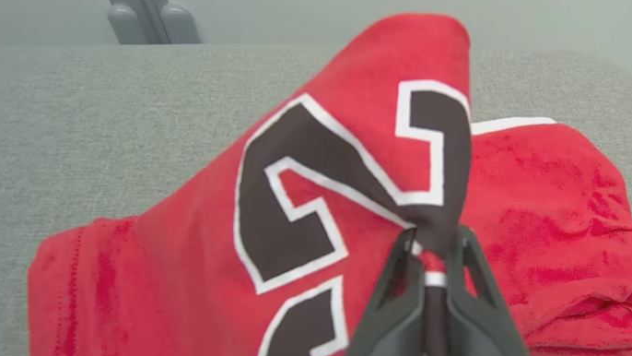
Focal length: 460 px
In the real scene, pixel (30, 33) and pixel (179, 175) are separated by 57.1 cm, point to point.
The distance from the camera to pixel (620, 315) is 18.1 cm.
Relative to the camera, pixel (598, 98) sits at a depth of 33.7 cm.
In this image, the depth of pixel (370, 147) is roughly 10.2 cm.
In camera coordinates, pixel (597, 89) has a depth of 34.7 cm.
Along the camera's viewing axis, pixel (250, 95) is 34.6 cm out.
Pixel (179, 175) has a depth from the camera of 29.3 cm.
